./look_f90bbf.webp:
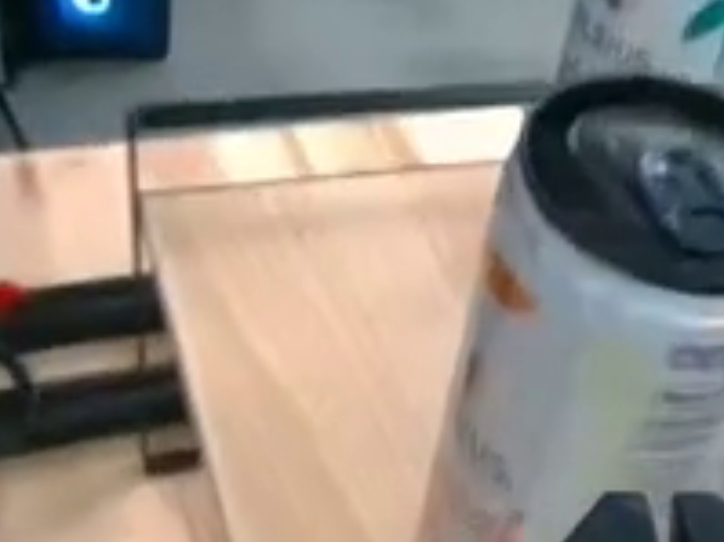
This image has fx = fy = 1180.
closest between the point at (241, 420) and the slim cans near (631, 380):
The slim cans near (631, 380).
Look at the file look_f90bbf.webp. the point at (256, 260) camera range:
15 in.
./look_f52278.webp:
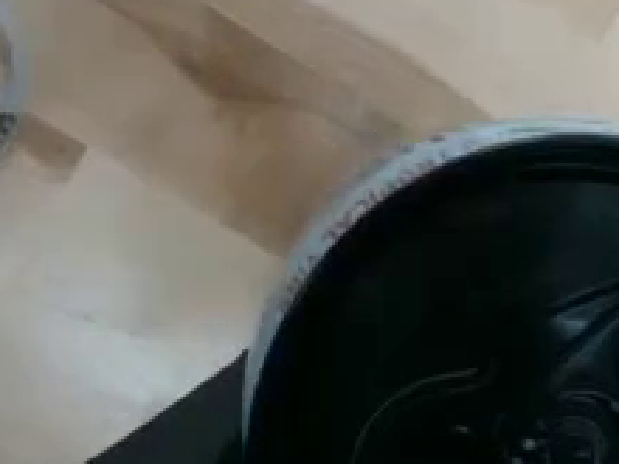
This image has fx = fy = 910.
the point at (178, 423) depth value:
3 in.
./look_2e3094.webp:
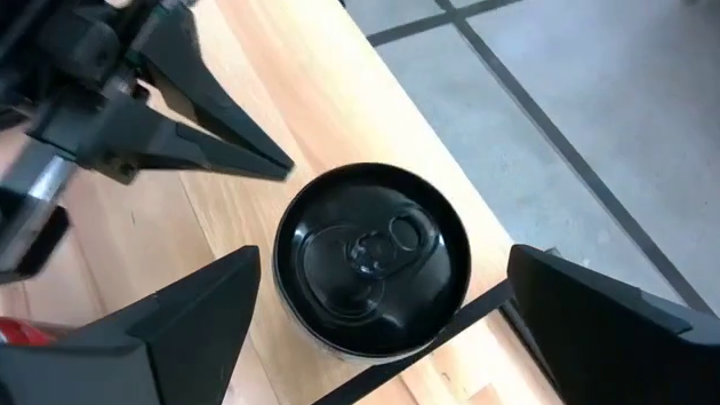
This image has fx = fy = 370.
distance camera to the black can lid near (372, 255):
5 in.
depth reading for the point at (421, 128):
12 in.
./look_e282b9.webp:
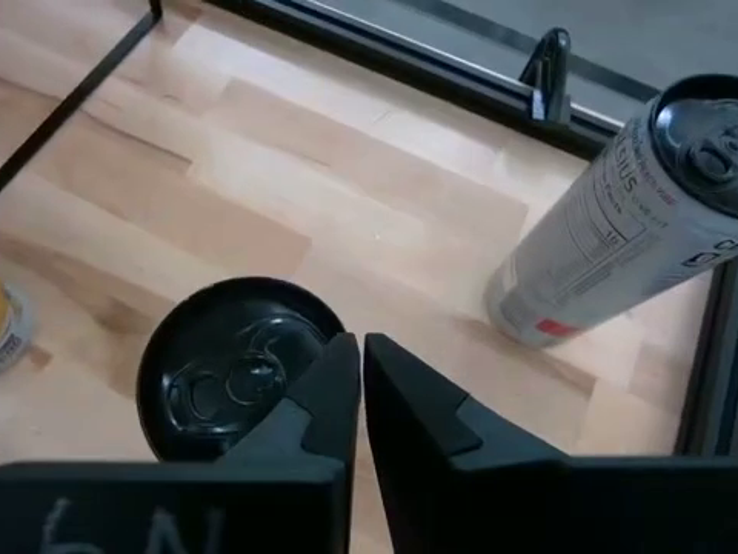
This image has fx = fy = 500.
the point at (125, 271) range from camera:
11 in.
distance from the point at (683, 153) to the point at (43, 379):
12 in.
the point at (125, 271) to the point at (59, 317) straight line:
2 in.
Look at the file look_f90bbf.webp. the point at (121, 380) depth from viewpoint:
20 in.
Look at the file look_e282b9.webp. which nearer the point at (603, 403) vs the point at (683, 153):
The point at (683, 153).
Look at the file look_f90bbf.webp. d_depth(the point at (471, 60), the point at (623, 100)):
80 in.
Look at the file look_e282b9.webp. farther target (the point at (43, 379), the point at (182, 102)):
The point at (182, 102).
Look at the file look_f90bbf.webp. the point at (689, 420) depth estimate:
8 in.
